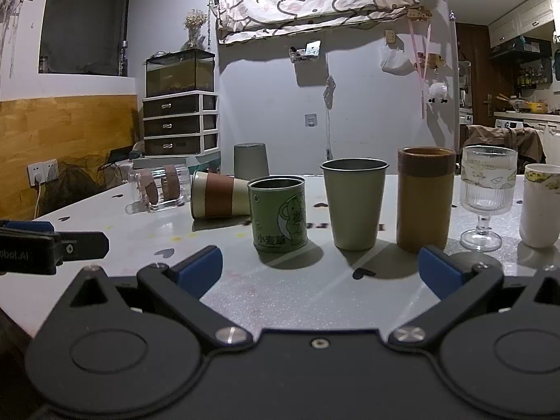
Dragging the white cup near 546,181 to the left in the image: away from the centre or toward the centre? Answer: Toward the centre.
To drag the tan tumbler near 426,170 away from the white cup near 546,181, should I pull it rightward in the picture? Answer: No.
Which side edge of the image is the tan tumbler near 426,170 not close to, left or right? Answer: Left.
